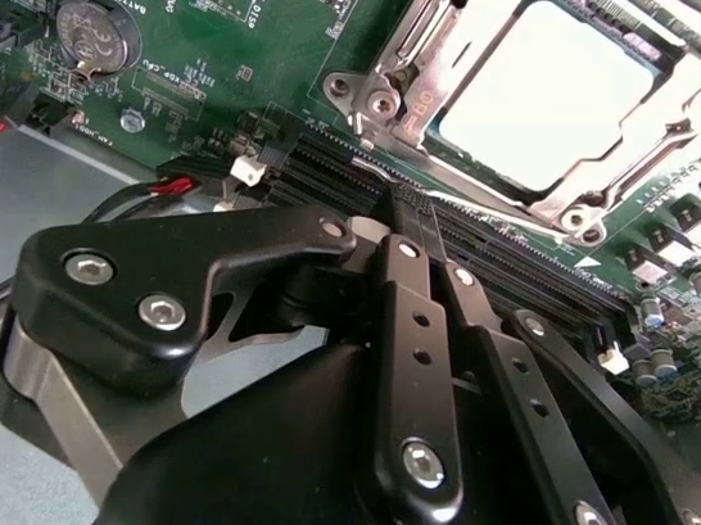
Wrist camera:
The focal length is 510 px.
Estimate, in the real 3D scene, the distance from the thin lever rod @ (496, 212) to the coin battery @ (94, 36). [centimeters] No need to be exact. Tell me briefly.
They're about 13 centimeters apart.
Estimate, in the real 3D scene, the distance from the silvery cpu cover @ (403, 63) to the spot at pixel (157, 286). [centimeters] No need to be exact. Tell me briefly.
They're about 9 centimeters apart.
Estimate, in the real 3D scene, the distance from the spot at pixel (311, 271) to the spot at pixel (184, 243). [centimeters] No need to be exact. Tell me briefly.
They're about 3 centimeters apart.
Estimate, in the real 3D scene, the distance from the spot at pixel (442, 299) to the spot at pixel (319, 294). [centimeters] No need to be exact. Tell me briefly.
They're about 3 centimeters apart.
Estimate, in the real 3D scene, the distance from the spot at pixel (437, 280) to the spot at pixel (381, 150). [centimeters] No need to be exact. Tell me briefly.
They're about 5 centimeters apart.
